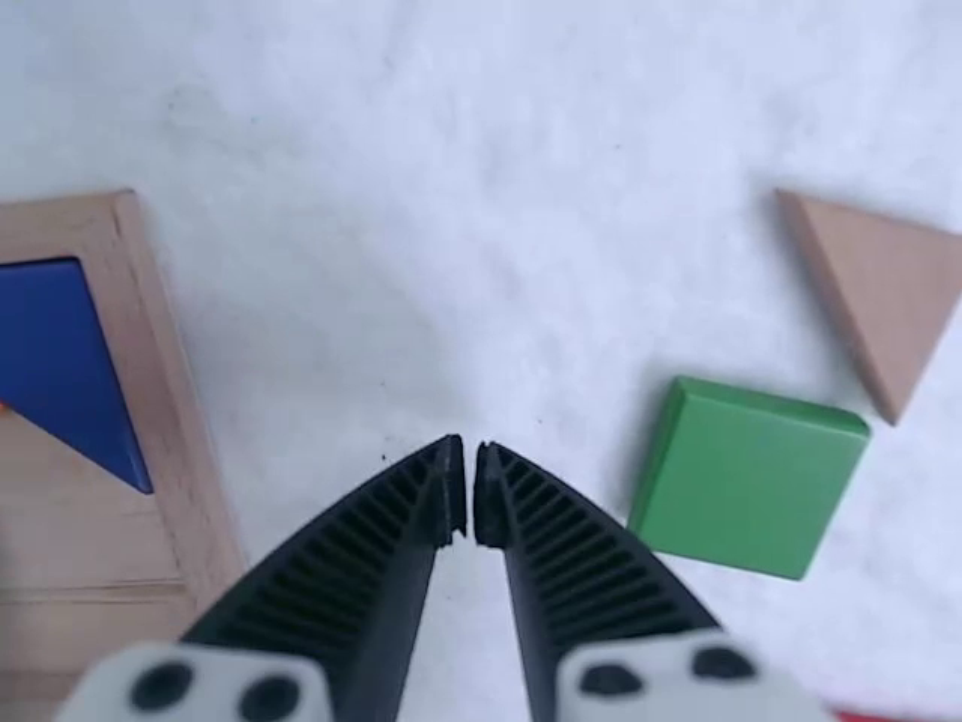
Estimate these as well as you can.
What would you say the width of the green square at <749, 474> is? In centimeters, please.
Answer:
around 3.6 centimetres
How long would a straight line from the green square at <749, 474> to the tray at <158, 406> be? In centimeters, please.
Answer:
around 11.2 centimetres
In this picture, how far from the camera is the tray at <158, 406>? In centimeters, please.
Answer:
around 12.8 centimetres
